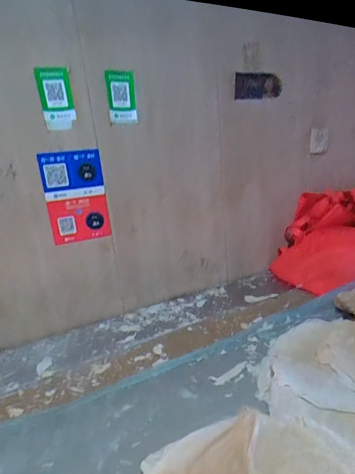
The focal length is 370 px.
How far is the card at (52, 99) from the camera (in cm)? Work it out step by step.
Endpoints: (50, 67), (61, 130)
Physical size ~ 16.0 cm
Apparent size = sqrt((61 - 50)**2 + (130 - 67)**2) = 64 px
Distance = focal length * physical size / apparent size = 370 * 16.0 / 64 = 92.5 cm
